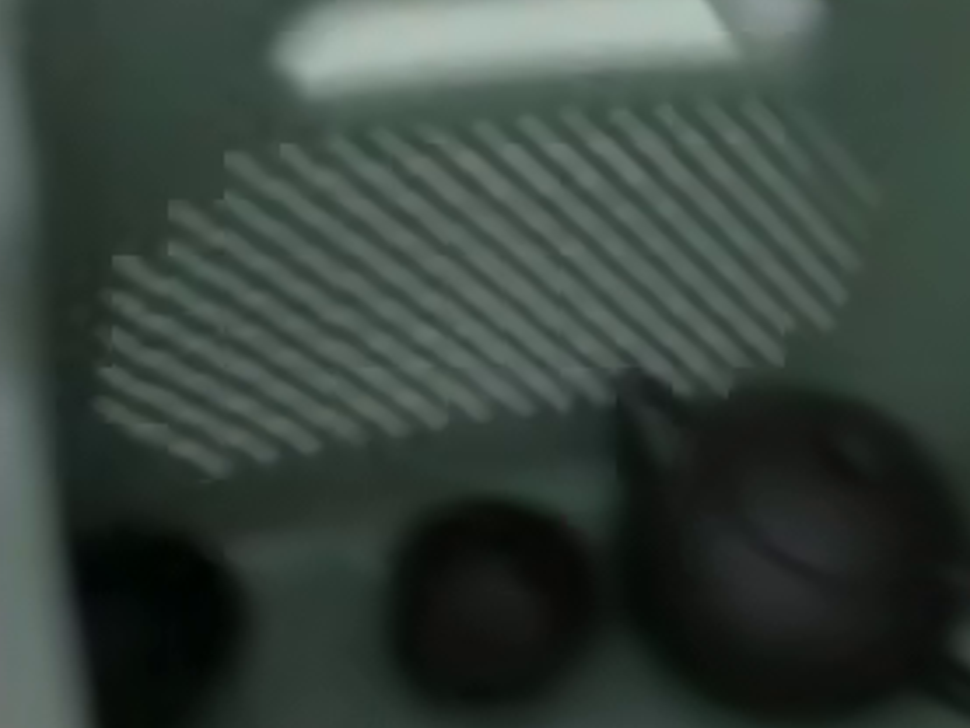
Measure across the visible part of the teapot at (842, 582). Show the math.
True size ~ 6.6 cm
Endpoints: (841, 717), (845, 402)
Size in pixels = sqrt((845 - 841)**2 + (717 - 402)**2) = 315 px
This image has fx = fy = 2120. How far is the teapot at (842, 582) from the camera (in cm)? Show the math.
Distance = focal length * true size / size in pixels = 2120 * 6.6 / 315 = 44.4 cm
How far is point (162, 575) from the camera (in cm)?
44.1
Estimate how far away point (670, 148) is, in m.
0.442
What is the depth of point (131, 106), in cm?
37.0
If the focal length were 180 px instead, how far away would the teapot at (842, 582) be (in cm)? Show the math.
Distance = focal length * true size / size in pixels = 180 * 6.6 / 315 = 3.8 cm
